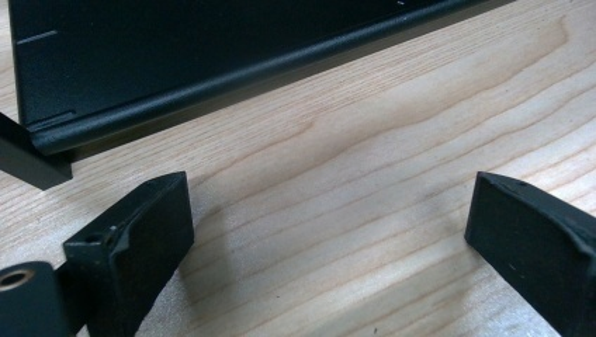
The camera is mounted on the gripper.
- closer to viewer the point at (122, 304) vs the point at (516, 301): The point at (122, 304)
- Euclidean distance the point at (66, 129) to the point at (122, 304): 13.7 centimetres
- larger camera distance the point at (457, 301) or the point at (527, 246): The point at (457, 301)
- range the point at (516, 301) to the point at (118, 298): 17.3 centimetres
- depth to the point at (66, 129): 16.8 centimetres
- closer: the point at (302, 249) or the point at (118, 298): The point at (118, 298)
